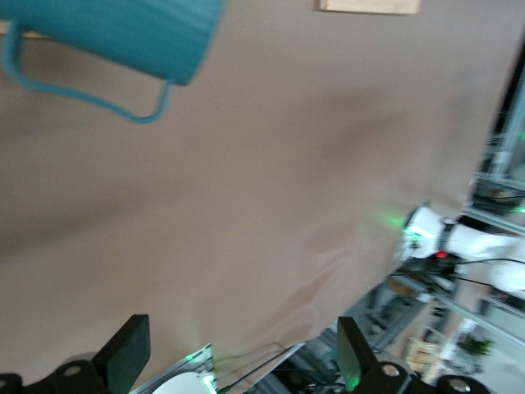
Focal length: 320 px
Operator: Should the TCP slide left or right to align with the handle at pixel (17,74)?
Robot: left
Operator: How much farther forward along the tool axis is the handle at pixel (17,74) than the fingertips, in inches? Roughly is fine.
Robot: approximately 6 inches
